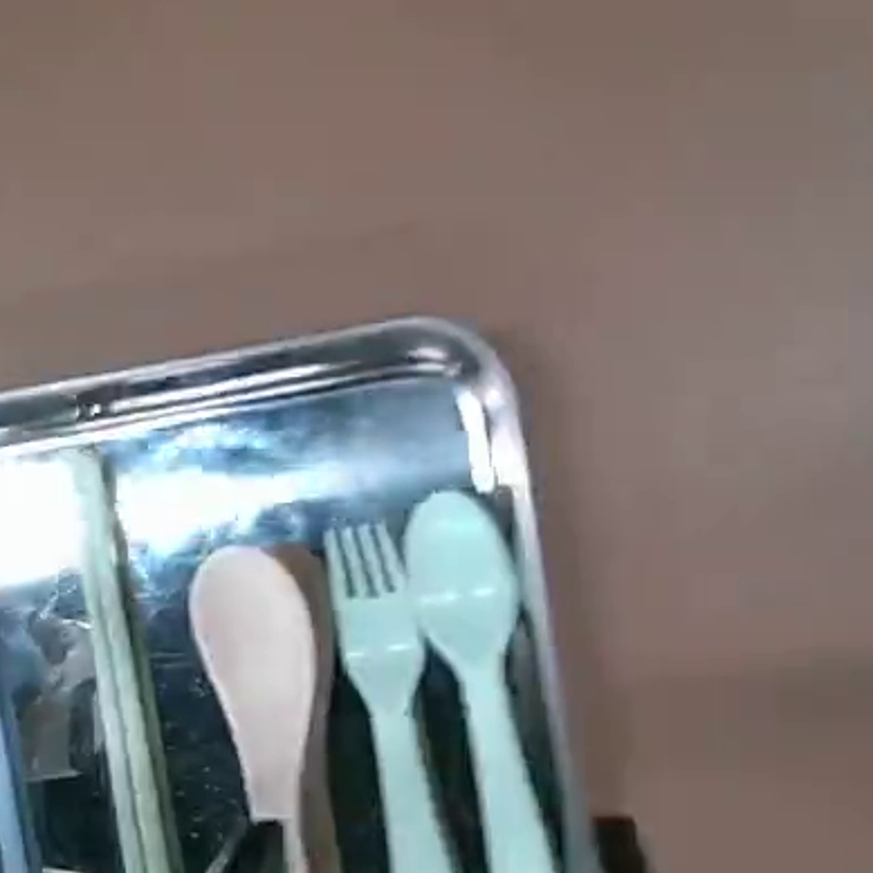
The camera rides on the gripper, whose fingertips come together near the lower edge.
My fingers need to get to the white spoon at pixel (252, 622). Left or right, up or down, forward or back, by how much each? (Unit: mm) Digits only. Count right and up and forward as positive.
[-64, 18, 110]

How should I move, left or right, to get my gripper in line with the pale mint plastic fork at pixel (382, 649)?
left

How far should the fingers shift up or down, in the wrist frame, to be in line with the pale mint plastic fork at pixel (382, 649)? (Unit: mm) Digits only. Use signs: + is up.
8

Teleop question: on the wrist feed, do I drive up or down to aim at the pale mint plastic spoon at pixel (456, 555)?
up

